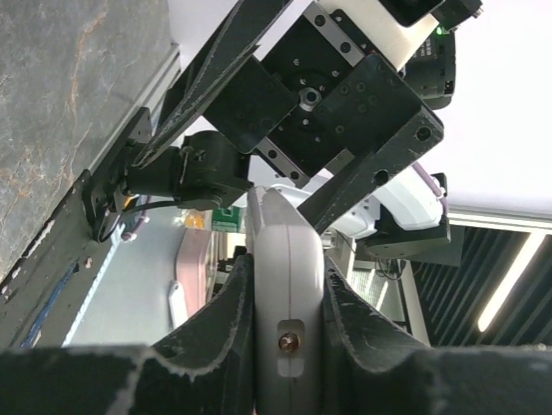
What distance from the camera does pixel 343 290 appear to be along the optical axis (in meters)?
0.10

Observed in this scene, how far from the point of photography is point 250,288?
0.11m

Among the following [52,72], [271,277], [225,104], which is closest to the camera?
[271,277]

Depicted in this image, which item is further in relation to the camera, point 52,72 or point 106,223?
point 106,223

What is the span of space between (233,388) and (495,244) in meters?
3.97

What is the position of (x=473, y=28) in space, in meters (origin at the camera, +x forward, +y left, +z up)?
(0.685, -0.323, 0.292)

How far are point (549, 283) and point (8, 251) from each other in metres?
3.28

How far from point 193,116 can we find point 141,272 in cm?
49.7

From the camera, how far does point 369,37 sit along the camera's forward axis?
0.776 feet

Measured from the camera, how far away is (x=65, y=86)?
0.38m

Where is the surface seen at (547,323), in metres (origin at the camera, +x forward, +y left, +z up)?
(2.847, -1.858, -0.793)

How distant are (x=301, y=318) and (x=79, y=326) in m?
0.42

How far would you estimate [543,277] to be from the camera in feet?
9.49

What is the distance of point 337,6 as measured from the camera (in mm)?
233

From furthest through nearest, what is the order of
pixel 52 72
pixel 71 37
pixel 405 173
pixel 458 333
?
pixel 458 333 → pixel 405 173 → pixel 71 37 → pixel 52 72

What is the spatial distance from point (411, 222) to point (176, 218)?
0.48m

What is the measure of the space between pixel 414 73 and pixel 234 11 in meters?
0.14

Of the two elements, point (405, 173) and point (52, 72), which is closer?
point (52, 72)

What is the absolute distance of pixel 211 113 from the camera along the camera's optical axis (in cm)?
26.9

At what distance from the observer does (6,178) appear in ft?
1.02

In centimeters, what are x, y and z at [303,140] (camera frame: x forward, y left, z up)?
(27.6, -1.8, 4.3)

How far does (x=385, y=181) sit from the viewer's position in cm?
23.8

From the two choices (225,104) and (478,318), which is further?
(478,318)
